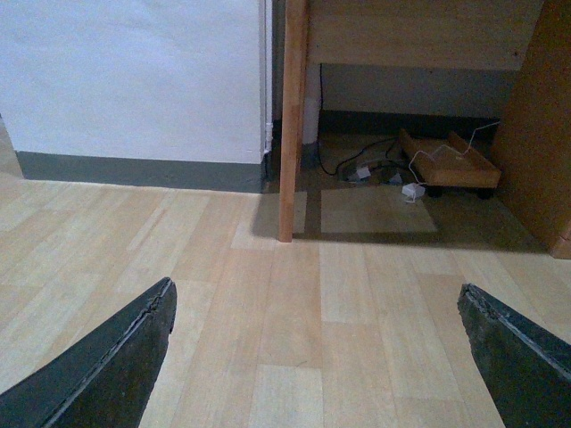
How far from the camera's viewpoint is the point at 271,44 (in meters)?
0.979

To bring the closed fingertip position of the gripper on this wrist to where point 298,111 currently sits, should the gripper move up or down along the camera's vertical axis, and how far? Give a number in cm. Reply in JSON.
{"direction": "up", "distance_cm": 27.0}

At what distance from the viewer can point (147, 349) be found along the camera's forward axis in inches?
3.27

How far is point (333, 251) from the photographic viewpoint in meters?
0.983

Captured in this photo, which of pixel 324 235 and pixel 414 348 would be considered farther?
pixel 324 235

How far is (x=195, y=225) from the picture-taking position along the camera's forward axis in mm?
1067

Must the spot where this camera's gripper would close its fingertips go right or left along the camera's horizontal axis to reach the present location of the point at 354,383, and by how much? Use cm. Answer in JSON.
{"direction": "right", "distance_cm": 11.7}

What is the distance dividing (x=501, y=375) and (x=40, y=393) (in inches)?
3.77

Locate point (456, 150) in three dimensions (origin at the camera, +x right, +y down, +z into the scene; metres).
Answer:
(0.684, -0.275, 1.414)

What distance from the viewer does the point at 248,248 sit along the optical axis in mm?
981

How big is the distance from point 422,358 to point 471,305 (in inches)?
26.72

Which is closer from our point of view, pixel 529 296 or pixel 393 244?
pixel 529 296

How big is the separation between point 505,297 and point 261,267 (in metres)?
0.593

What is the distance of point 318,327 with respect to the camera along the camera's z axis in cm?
75.0

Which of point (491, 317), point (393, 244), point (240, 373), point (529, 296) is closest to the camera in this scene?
point (491, 317)

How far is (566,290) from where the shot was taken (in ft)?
2.858

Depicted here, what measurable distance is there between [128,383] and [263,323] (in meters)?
0.706

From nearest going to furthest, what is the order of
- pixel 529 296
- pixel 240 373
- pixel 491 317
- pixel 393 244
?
pixel 491 317
pixel 240 373
pixel 529 296
pixel 393 244

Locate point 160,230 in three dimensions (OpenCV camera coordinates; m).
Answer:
(-0.363, 0.033, 1.034)

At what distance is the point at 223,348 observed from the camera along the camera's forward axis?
27.63 inches

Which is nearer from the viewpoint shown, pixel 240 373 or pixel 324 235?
pixel 240 373

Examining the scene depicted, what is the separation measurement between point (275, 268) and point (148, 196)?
21.89 inches

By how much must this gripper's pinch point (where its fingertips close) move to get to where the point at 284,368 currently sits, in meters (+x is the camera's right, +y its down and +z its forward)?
(-0.011, 0.259, 0.562)

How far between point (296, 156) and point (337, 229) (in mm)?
281

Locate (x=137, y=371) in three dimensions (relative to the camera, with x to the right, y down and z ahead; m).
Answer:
(-0.033, 0.034, 0.080)

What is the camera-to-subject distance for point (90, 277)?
2.834 feet

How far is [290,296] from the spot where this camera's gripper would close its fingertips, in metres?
0.744
